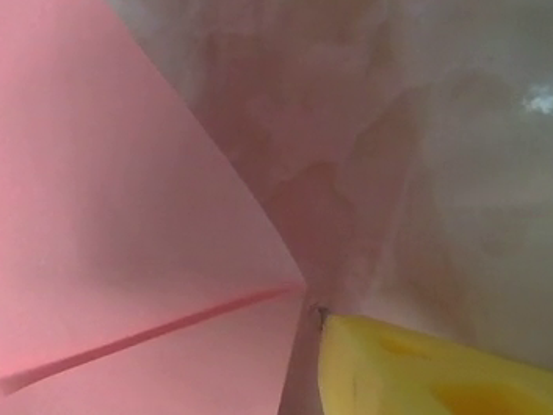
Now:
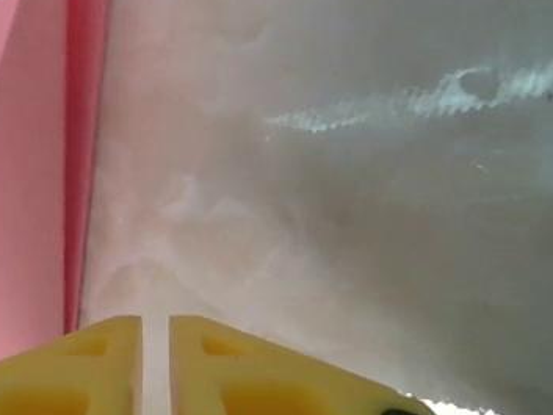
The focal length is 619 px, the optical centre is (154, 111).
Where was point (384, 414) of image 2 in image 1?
on the gripper
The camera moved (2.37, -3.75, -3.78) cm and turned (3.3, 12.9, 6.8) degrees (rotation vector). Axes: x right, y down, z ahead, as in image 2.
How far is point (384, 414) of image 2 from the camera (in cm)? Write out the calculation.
Match in image 1: it moves with the camera, so can't triangulate
Estimated depth ~ 6.2 cm
